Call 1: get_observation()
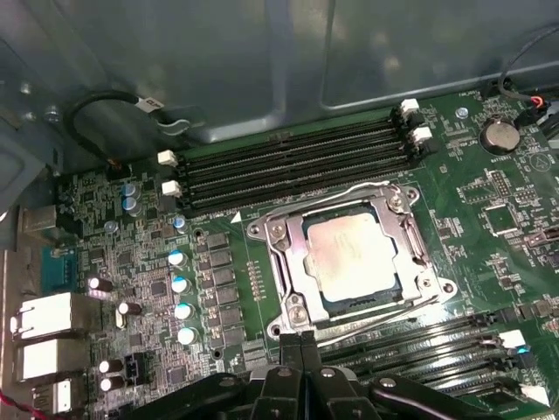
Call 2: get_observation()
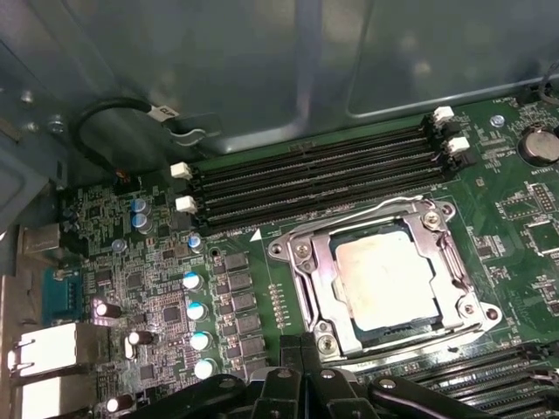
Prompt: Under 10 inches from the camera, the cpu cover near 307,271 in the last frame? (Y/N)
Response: Y.

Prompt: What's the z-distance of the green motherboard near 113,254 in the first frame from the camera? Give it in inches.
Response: 7.7 inches.

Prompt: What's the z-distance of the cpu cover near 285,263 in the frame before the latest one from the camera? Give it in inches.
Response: 7.4 inches.

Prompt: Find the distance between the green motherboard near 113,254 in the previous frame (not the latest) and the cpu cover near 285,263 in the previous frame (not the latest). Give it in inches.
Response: 3.9 inches.

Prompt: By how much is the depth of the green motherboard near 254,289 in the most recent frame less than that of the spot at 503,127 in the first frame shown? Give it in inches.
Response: 1.4 inches.

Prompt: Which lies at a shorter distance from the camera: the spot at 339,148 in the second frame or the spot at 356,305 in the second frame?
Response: The spot at 356,305 in the second frame.

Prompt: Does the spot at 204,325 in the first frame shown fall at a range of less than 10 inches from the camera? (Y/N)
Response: Y.

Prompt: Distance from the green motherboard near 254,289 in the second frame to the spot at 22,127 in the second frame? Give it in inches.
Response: 4.8 inches.

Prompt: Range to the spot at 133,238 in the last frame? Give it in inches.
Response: 7.3 inches.

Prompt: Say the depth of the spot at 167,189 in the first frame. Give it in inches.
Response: 7.4 inches.

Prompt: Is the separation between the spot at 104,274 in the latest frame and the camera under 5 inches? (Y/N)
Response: N.

